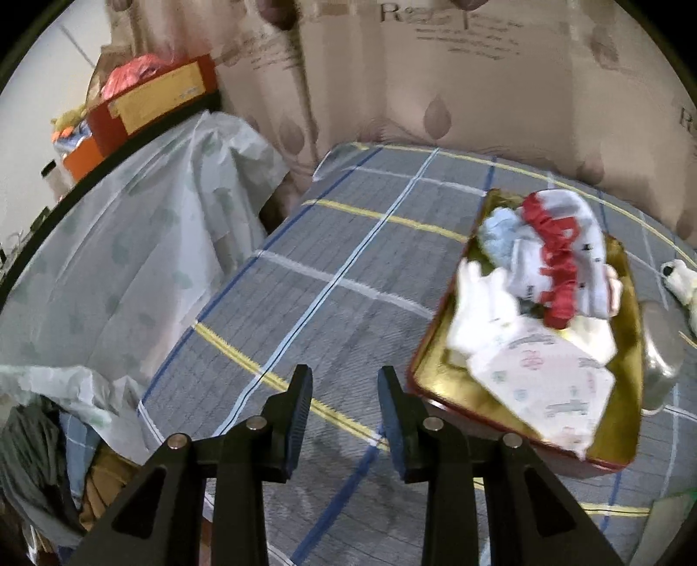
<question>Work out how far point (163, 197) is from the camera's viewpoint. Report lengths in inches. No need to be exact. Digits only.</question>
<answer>19</answer>
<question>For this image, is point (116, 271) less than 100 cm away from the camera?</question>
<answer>Yes.</answer>
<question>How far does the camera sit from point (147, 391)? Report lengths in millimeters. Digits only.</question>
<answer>207</answer>
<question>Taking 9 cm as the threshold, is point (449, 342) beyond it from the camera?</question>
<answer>Yes.</answer>
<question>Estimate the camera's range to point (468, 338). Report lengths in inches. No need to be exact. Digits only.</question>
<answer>6</answer>
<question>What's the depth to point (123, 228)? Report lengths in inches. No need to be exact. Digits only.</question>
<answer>17</answer>
